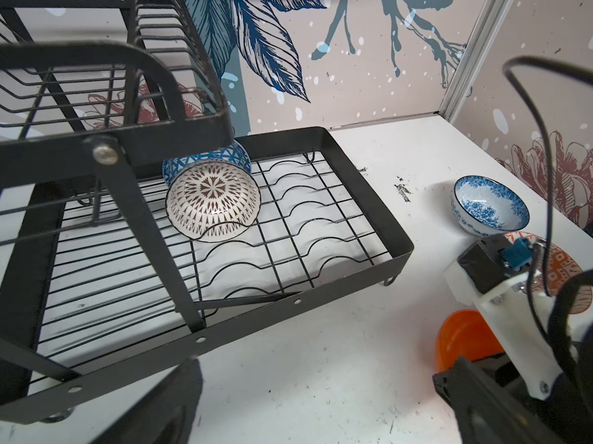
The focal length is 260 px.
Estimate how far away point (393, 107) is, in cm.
69.0
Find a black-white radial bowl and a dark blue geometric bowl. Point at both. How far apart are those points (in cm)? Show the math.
Black-white radial bowl: pixel (212, 200), depth ≈ 37.2 cm
Dark blue geometric bowl: pixel (232, 157), depth ≈ 35.2 cm
Difference in the image plane ≈ 6.5 cm
Depth difference = 37.2 - 35.2 = 2.0 cm
Total distance = √(difference in the image plane² + depth difference²) = √(6.5² + 2.0²) = 6.8 cm
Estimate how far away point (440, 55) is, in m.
0.640
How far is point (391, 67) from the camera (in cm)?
61.1
